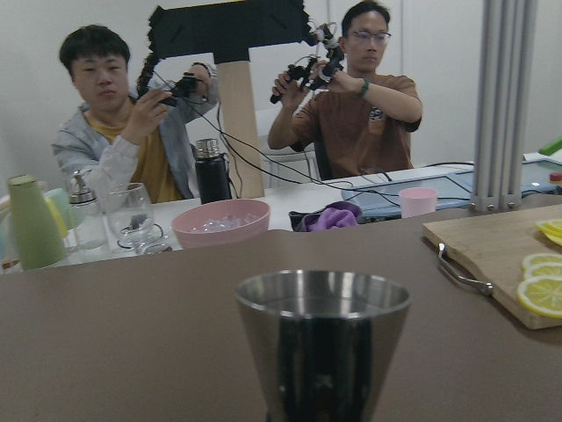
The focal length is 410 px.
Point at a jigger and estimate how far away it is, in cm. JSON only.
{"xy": [322, 329], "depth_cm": 13.5}
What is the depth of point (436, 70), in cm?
244.5
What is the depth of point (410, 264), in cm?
54.6
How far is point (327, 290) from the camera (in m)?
0.186
